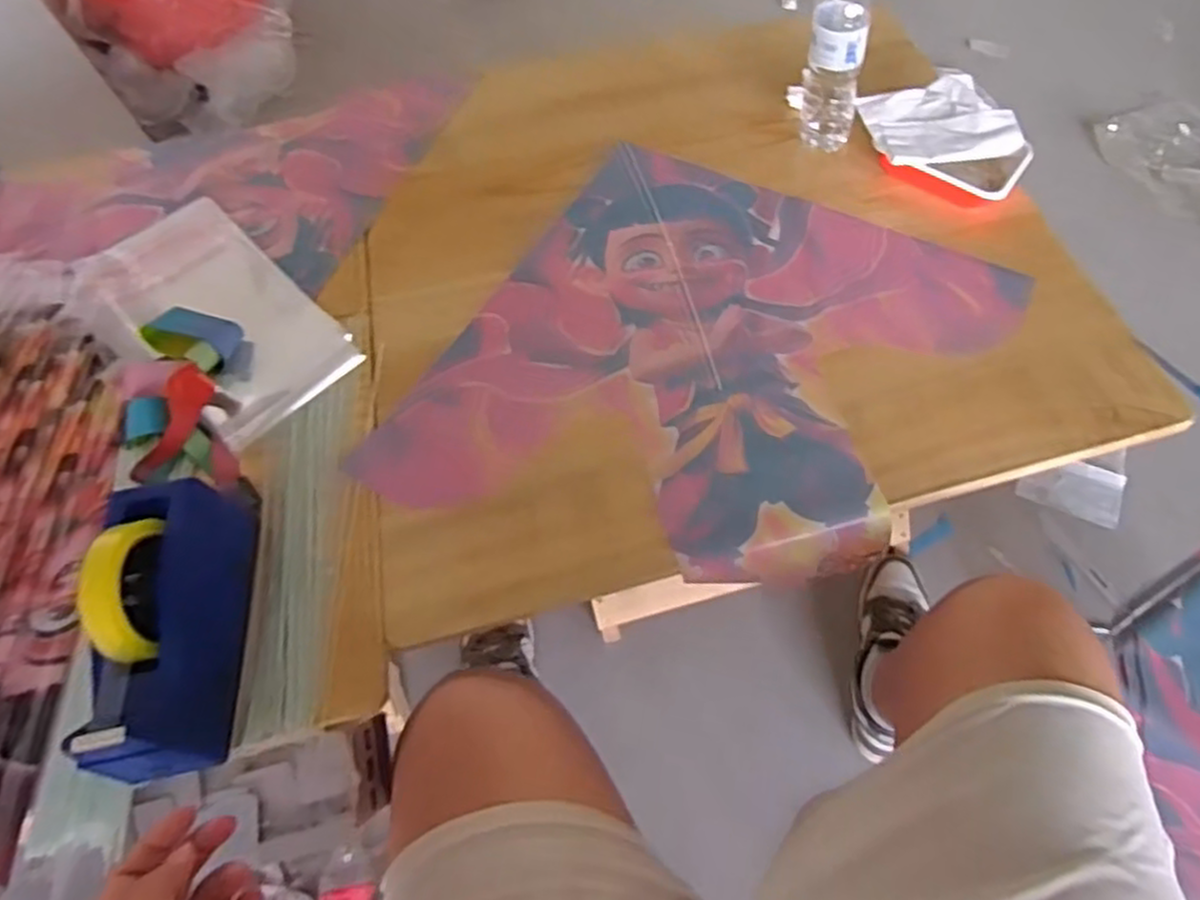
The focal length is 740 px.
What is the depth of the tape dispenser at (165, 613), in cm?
58.1
